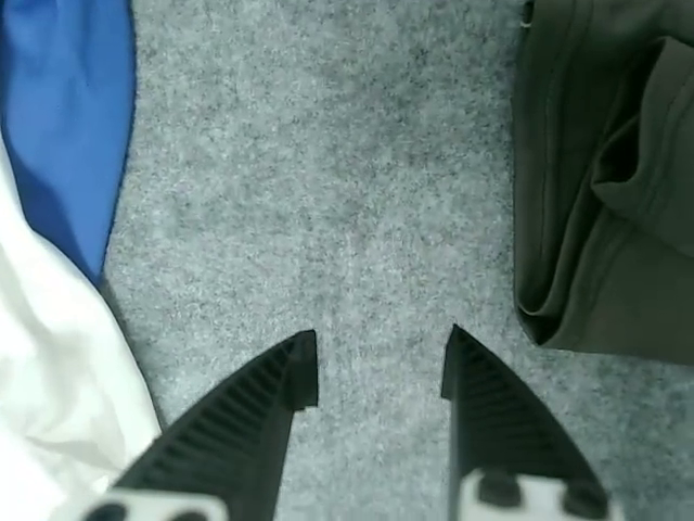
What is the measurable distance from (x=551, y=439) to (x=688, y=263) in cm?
14.5

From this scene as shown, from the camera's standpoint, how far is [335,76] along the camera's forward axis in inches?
7.45

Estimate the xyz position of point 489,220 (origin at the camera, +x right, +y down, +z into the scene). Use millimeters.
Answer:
(60, -17, 202)

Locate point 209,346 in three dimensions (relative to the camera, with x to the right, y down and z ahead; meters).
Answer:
(-0.062, 0.039, 0.223)

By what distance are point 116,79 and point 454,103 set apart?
0.427ft

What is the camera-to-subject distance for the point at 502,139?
0.194 meters

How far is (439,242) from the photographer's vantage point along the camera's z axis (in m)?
0.205

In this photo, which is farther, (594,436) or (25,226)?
(594,436)

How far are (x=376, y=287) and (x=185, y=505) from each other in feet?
0.476

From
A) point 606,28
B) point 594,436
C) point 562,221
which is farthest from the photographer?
point 594,436

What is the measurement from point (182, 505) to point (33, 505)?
0.150 metres

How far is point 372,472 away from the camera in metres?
0.237

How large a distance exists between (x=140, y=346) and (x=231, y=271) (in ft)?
0.188

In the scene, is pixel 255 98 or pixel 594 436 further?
pixel 594 436

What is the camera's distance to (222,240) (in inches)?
8.22

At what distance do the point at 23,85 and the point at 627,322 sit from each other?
0.254 metres

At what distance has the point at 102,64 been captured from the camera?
0.184 m

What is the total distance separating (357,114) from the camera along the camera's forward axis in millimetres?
193

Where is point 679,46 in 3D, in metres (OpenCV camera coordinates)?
(0.118, -0.076, 0.172)

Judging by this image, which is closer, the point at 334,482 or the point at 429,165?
the point at 429,165

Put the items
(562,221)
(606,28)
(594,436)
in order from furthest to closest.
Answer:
(594,436)
(562,221)
(606,28)

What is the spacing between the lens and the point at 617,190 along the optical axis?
0.186 m

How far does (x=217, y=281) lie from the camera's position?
21.5 cm
